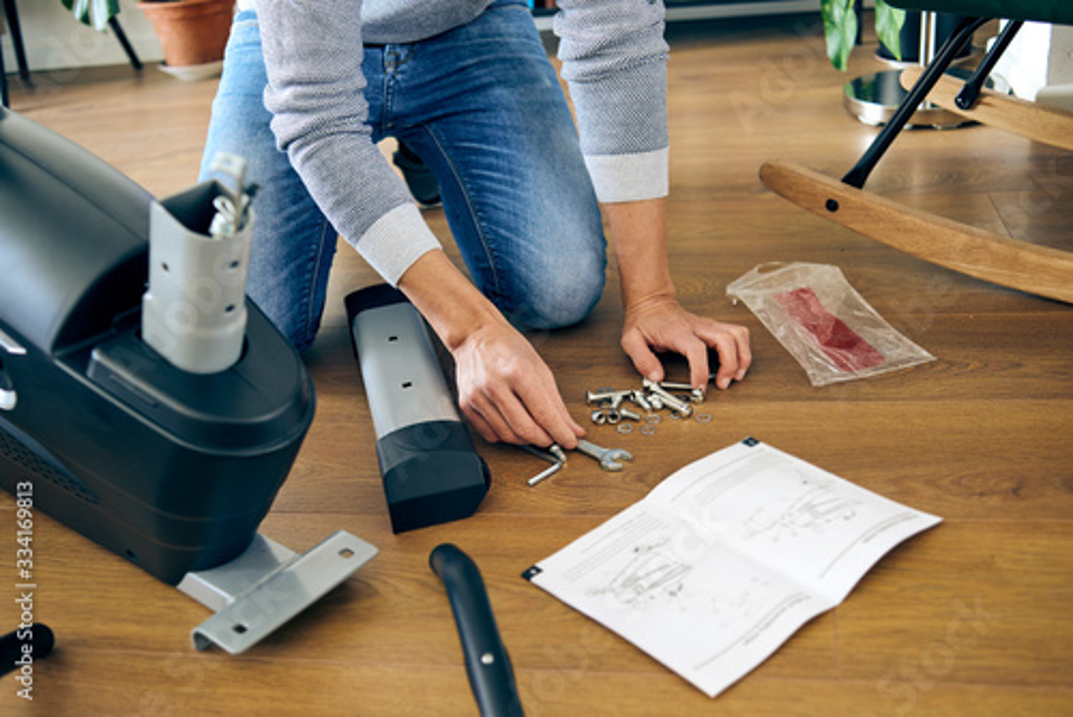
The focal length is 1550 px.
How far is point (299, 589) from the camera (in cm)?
118.0
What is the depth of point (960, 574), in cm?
119.8
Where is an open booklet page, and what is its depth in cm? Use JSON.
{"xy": [728, 559], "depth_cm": 121.1}
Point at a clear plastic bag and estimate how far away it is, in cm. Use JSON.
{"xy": [825, 323], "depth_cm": 153.8}
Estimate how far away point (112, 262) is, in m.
1.09
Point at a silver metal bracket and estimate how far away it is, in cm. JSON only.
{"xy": [269, 587], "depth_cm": 118.0}
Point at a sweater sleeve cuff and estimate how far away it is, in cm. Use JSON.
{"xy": [395, 241], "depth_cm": 135.2}
